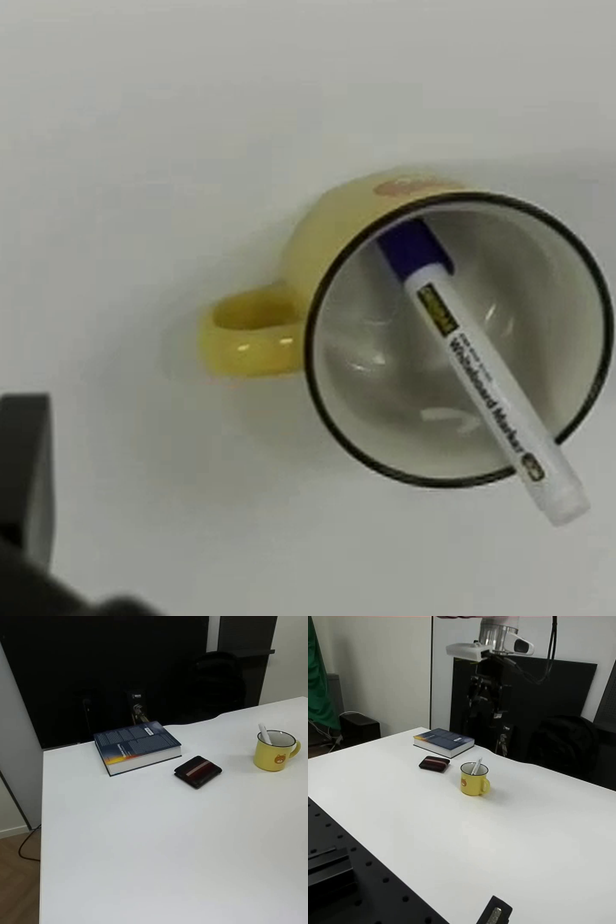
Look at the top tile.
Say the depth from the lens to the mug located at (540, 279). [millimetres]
404 millimetres
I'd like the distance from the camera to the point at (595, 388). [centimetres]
37.5 centimetres
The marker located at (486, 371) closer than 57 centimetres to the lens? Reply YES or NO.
YES
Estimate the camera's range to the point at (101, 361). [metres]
0.436 metres
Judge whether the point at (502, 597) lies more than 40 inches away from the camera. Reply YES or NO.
NO
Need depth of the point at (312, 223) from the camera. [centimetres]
41.4 centimetres
